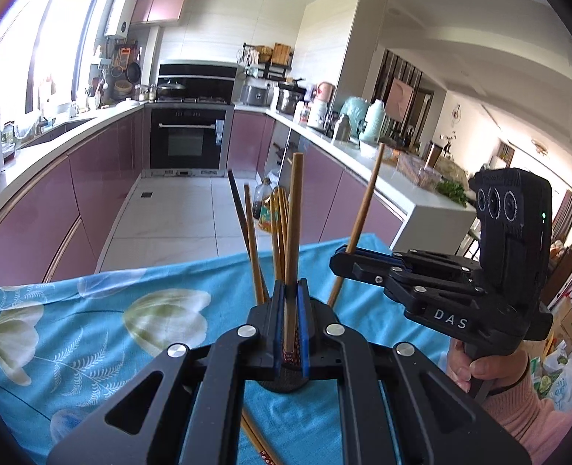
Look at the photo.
Point to an upright brown chopstick, then give the depth in inches. If something is missing from the image, reply "not visible".

(294, 219), 5 inches

Verify: the point at (164, 235) has smaller depth from the camera than the point at (262, 256). Answer yes or no.

No.

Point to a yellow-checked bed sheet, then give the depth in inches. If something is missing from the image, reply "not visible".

not visible

How far is the point at (327, 94) from where the picture was taken?

59 inches.

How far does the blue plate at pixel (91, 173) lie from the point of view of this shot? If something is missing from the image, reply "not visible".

not visible

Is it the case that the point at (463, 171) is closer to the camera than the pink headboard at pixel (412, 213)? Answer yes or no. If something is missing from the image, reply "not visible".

not visible

What distance is the dark holder from the camera at? If something is missing from the image, reply "not visible".

9 inches.

